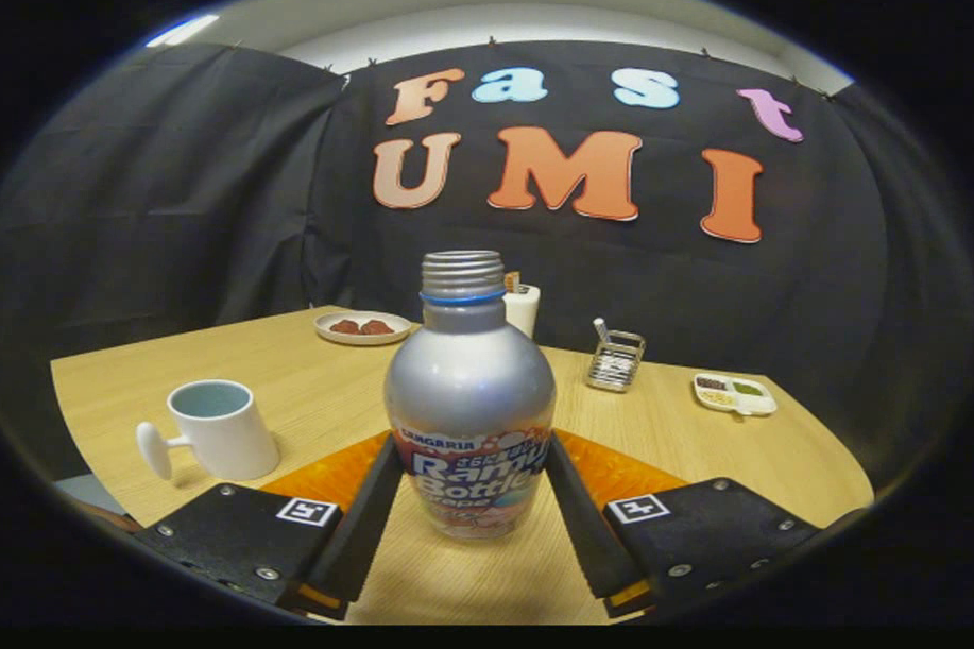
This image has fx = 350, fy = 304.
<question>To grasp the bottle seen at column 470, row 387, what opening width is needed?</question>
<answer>roughly 0.059 metres</answer>
